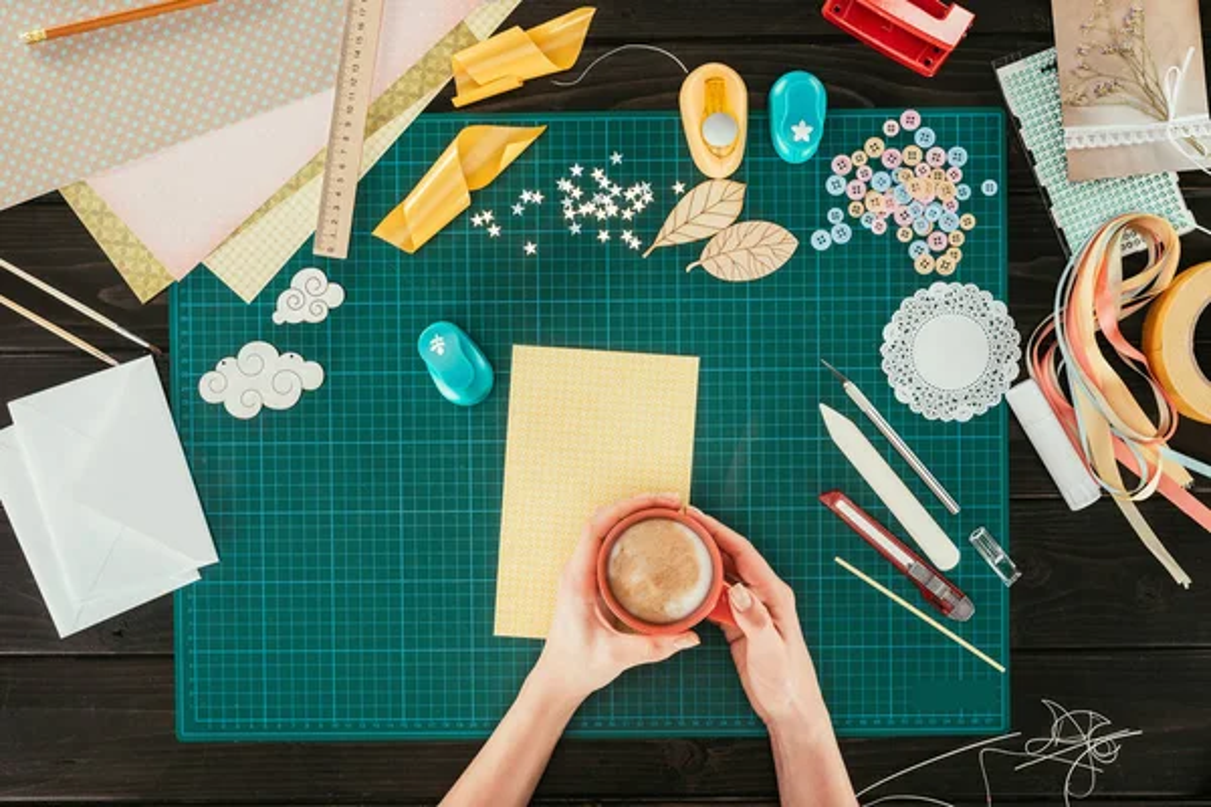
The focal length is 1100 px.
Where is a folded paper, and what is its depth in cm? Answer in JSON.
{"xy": [582, 458], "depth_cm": 78.8}
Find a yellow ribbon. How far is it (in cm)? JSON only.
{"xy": [455, 182], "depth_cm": 77.5}
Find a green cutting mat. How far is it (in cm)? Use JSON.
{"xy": [426, 467], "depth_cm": 79.4}
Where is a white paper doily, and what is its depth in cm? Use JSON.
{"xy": [951, 352], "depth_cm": 78.3}
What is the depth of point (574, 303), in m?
0.790
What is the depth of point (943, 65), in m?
0.782
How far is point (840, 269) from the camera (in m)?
0.788
